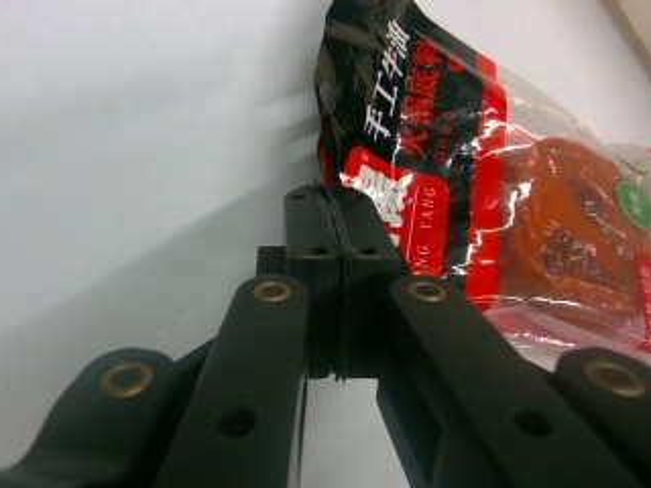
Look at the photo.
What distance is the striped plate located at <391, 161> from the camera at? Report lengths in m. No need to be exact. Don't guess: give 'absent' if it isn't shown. absent
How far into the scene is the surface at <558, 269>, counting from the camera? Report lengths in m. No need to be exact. 0.13
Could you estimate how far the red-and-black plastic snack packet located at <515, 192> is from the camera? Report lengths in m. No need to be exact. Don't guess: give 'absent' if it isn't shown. 0.13
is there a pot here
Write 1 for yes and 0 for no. 0
